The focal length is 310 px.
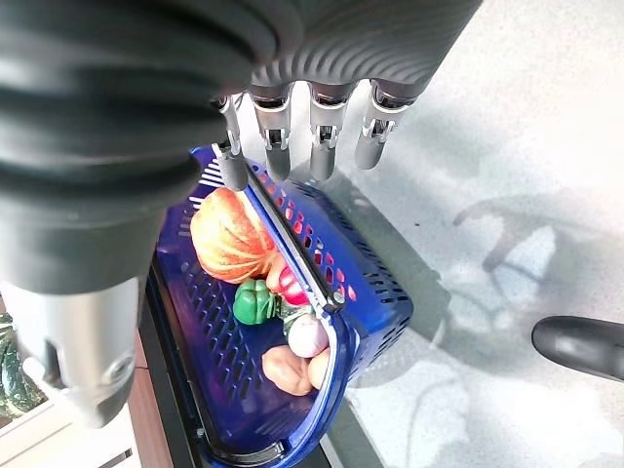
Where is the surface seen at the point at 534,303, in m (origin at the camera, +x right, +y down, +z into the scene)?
(0.382, 0.088, 0.496)

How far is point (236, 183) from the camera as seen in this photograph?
166 millimetres

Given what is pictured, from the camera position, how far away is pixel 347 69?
0.272ft

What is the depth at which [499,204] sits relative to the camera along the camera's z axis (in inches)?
20.76

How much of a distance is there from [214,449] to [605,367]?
1.728 ft

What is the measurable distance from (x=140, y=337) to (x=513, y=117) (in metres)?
0.684

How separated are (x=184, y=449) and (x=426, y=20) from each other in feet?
1.526

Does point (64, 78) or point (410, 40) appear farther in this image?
point (410, 40)

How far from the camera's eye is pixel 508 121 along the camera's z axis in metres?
0.520

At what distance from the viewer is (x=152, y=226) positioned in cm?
6.0

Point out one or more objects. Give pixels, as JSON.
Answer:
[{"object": "pumpkin", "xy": [229, 239]}, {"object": "green pepper", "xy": [254, 303]}]

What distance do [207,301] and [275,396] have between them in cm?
20.2

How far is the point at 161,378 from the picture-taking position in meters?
0.424

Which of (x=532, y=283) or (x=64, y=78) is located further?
(x=532, y=283)

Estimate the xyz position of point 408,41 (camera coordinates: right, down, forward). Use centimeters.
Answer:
(2.7, -4.9, 7.4)

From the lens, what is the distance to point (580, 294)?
460mm

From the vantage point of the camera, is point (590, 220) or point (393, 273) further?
point (393, 273)

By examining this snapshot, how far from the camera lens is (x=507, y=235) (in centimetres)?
51.9
